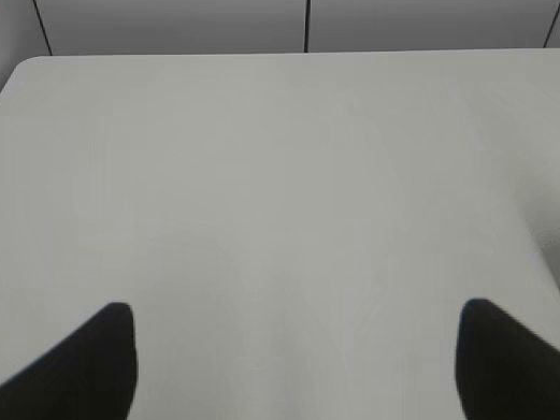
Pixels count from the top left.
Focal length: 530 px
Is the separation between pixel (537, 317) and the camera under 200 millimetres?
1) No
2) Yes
1
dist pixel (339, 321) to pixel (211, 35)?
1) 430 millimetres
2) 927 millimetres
1
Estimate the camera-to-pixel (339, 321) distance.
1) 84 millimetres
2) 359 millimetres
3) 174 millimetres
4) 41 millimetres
2
